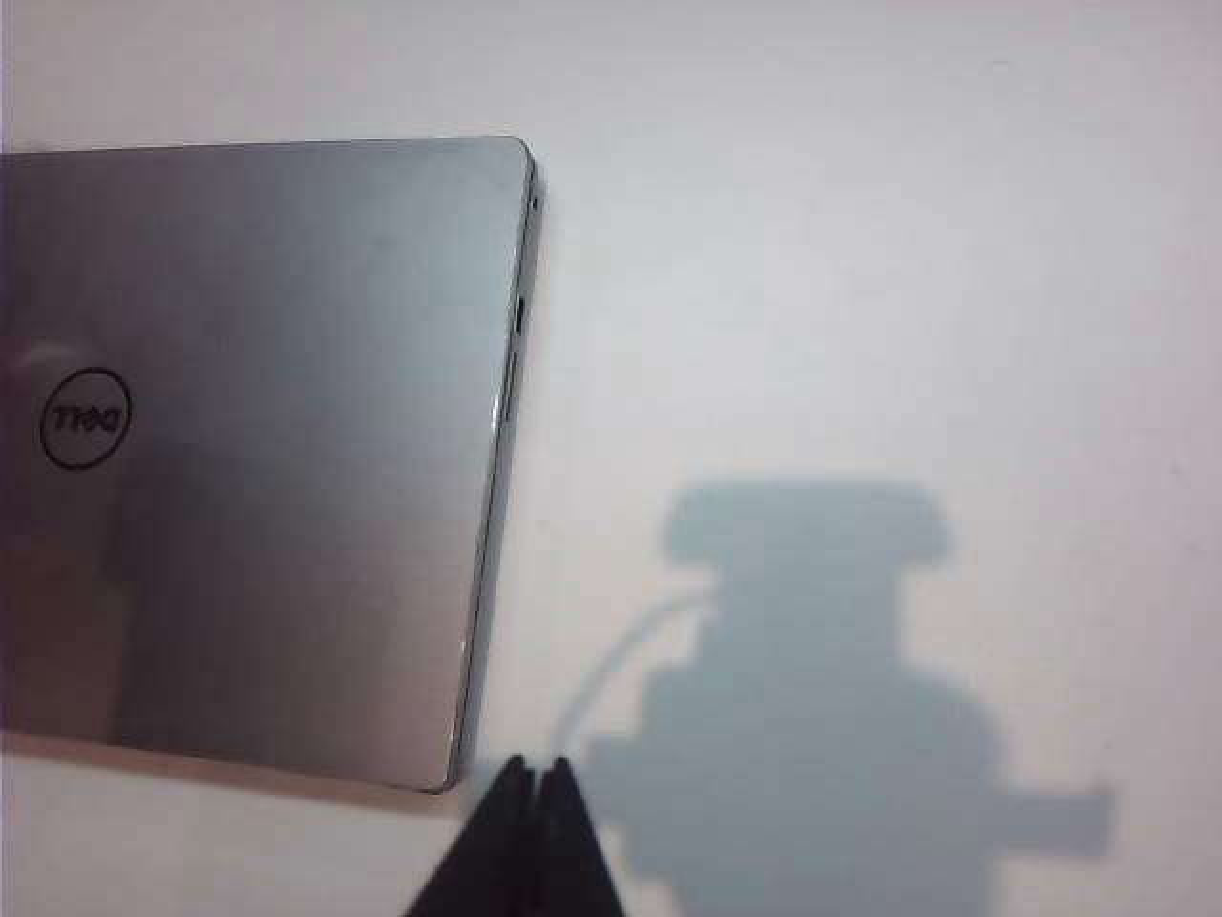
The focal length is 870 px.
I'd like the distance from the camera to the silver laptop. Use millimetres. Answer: 314
